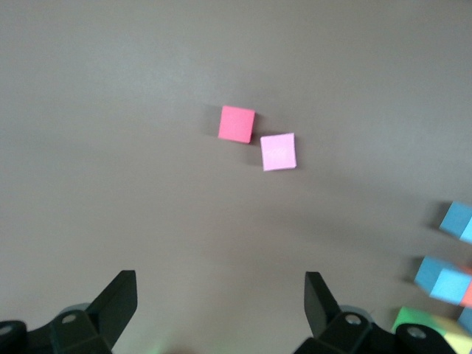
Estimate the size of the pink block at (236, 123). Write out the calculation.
True size ≈ 6.0 cm
Edge pixels: (233, 140), (239, 107)
Size in the image = √((239 − 233)² + (140 − 107)²) = 34 px
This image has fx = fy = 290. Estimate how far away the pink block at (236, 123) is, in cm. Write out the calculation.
Depth = focal length × true size ÷ size in the image = 290 × 6.0 ÷ 34 = 51.2 cm
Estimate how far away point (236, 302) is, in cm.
66.3
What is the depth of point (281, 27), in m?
0.55
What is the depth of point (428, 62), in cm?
54.3
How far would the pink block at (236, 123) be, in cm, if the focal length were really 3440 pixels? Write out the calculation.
Depth = focal length × true size ÷ size in the image = 3440 × 6.0 ÷ 34 = 607.1 cm
